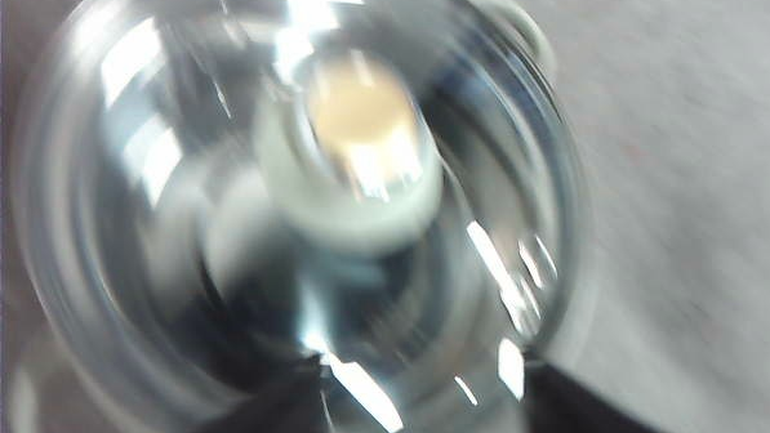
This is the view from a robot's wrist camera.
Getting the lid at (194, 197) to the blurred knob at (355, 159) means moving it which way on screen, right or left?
Right

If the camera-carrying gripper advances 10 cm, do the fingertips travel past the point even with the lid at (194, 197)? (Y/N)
N

